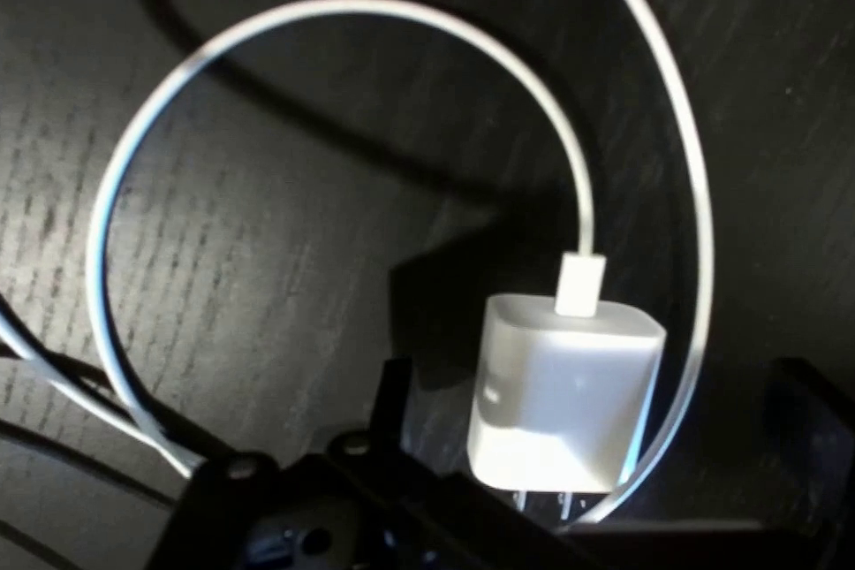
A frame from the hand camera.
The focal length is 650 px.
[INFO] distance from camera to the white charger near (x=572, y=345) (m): 0.147
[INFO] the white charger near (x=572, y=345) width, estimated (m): 0.041
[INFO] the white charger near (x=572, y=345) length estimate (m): 0.058
